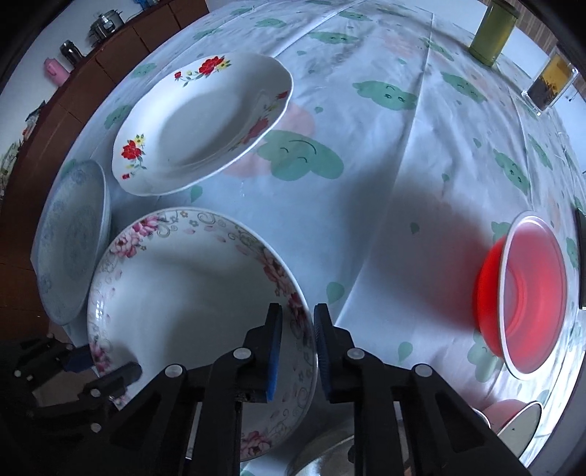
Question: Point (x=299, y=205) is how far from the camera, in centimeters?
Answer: About 15.2 cm.

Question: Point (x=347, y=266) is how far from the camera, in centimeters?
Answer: About 14.2 cm.

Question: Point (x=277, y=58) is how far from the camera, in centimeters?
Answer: About 19.0 cm.

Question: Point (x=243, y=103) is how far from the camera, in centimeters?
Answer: About 17.3 cm.

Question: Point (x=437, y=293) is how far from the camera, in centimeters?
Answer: About 13.4 cm.

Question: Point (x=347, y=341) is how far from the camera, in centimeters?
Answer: About 9.0 cm.

